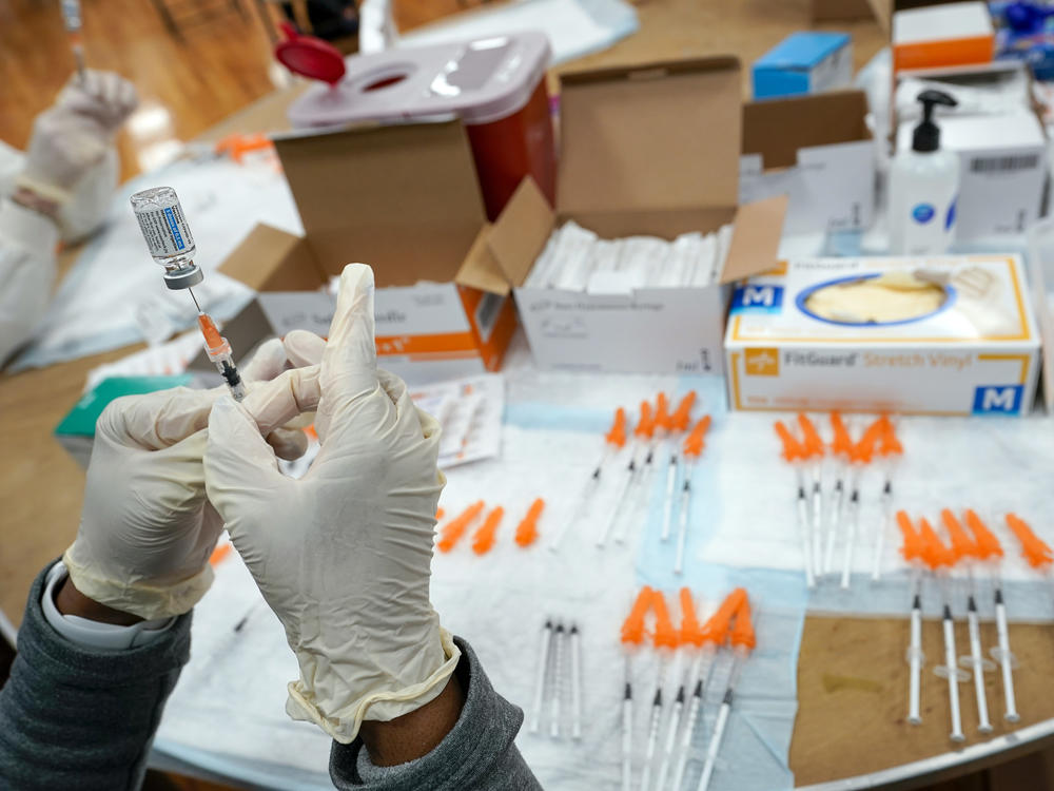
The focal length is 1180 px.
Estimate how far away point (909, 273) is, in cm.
83.9
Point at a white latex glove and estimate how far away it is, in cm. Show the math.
Position in the image: (339, 525)
Edges: (344, 272), (356, 732)
Size in the image = √((356 - 344)² + (732 - 272)²) = 460 px
True size ≈ 24.5 cm
Distance from the camera = focal length · true size / size in the image = 1180 · 24.5 / 460 = 62.8 cm
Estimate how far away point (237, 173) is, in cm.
138.3
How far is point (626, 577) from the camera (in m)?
0.774
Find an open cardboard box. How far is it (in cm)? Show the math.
Position in the image: (389, 233)
Edges: (275, 147), (513, 317)
Size in the image = √((513 - 275)² + (317 - 147)²) = 292 px
True size ≈ 23.7 cm
Distance from the camera = focal length · true size / size in the image = 1180 · 23.7 / 292 = 95.8 cm
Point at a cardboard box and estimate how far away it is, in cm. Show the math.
Position in the image: (640, 190)
Edges: (599, 370), (681, 63)
Size in the image = √((681 - 599)² + (370 - 63)²) = 318 px
True size ≈ 24.9 cm
Distance from the camera = focal length · true size / size in the image = 1180 · 24.9 / 318 = 92.4 cm
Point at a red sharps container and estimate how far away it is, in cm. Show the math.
Position in the image: (460, 92)
Edges: (308, 90), (550, 121)
Size in the image = √((550 - 308)² + (121 - 90)²) = 244 px
True size ≈ 20.4 cm
Distance from the camera = focal length · true size / size in the image = 1180 · 20.4 / 244 = 98.7 cm
